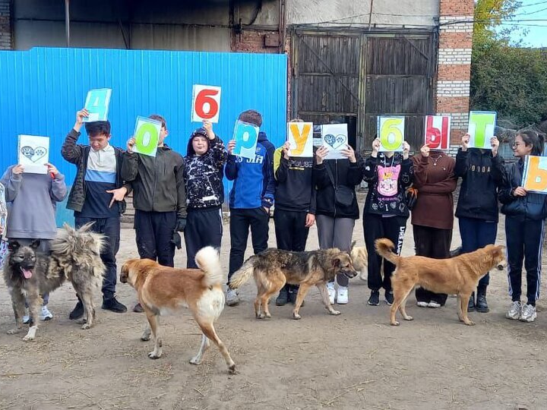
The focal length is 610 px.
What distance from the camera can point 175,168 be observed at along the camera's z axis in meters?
6.62

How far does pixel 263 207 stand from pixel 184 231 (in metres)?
0.90

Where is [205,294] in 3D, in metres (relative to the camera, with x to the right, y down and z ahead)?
(-0.53, 0.71, 4.79)

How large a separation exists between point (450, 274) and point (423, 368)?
4.73ft

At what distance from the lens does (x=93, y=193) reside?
21.3 ft

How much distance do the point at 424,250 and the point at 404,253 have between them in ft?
11.1

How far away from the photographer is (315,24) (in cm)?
1828

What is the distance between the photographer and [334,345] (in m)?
5.46

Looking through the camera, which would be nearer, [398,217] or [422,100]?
[398,217]

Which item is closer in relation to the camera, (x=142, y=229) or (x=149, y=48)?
(x=142, y=229)

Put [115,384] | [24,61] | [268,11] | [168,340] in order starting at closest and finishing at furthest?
[115,384] → [168,340] → [24,61] → [268,11]

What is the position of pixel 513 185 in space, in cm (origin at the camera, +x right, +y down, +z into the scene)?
(247, -20, 610)

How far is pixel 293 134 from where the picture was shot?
6.59 metres

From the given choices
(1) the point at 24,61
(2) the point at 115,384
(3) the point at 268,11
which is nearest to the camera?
(2) the point at 115,384

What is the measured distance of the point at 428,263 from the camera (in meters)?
6.14

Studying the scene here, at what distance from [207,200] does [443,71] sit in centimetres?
1353

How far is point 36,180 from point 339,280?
3.44 metres

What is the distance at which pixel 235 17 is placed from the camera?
723 inches

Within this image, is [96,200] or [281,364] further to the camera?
[96,200]

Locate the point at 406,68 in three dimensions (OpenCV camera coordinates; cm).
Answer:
(410, -419, 1837)

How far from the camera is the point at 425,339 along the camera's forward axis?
18.5ft

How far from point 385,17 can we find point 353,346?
14.8m

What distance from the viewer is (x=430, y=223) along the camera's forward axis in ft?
21.6
